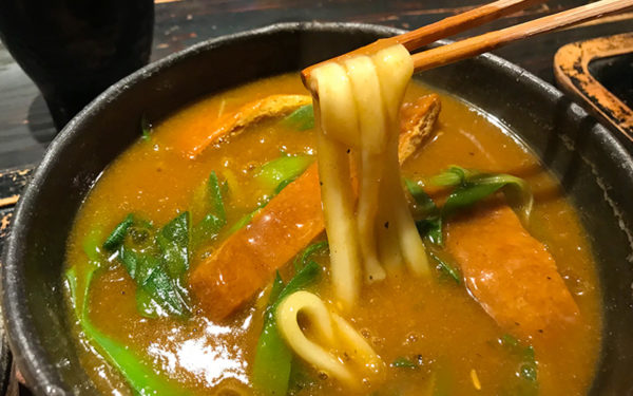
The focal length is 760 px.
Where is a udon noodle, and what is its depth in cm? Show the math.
Location: (376, 164)
Opposite edges: (357, 299), (359, 56)
Apparent size = sqrt((359 - 357)**2 + (299 - 56)**2) = 243 px
Actual size ~ 7.9 cm
Distance from the camera = focal length * actual size / apparent size = 760 * 7.9 / 243 = 24.7 cm
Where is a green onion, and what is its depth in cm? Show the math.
Location: (465, 198)
Opposite edges: (414, 208), (526, 185)
Apparent size = sqrt((526 - 414)**2 + (208 - 185)**2) = 114 px
Actual size ~ 4.3 cm
Distance from the camera = focal length * actual size / apparent size = 760 * 4.3 / 114 = 28.7 cm
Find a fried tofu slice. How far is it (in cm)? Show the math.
Location: (282, 230)
Opposite edges: (199, 300), (438, 99)
Apparent size = sqrt((438 - 199)**2 + (300 - 99)**2) = 312 px
Actual size ~ 10.7 cm
Distance from the camera = focal length * actual size / apparent size = 760 * 10.7 / 312 = 26.1 cm
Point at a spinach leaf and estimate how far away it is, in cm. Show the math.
Location: (156, 263)
Opposite edges: (146, 222), (169, 314)
Apparent size = sqrt((169 - 146)**2 + (314 - 222)**2) = 95 px
Actual size ~ 3.3 cm
Distance from the camera = focal length * actual size / apparent size = 760 * 3.3 / 95 = 26.4 cm
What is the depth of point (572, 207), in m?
0.291
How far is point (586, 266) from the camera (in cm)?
27.2
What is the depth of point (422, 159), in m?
0.304
